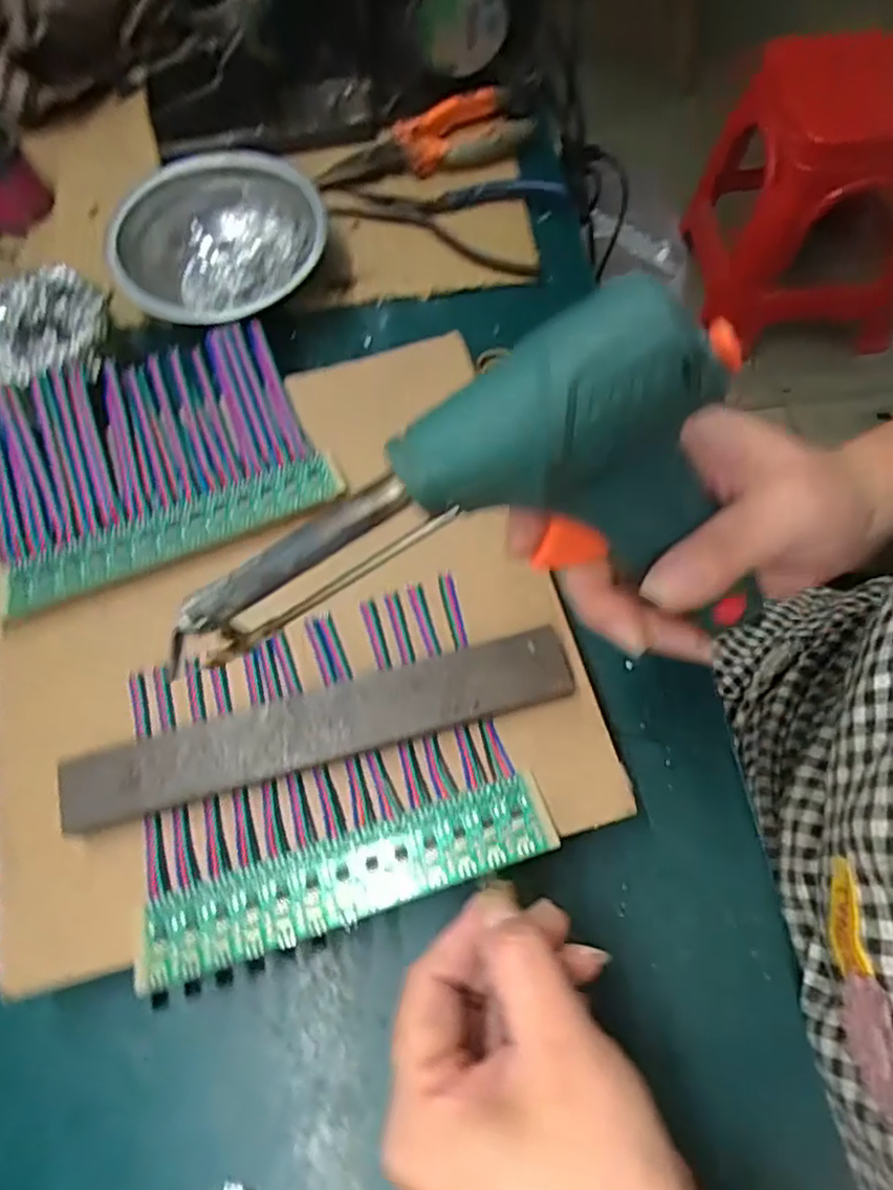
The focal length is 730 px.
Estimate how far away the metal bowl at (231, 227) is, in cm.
44.0
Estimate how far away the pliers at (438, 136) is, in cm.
48.6
